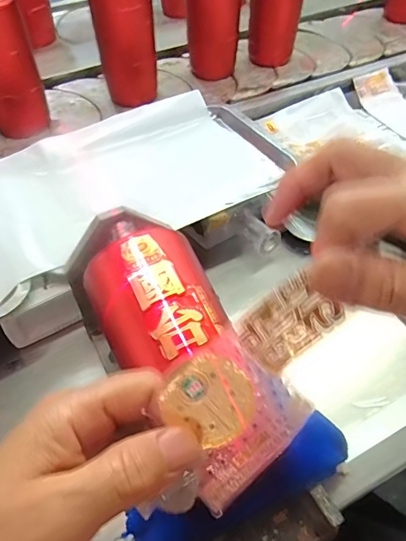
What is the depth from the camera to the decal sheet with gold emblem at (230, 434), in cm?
17.9
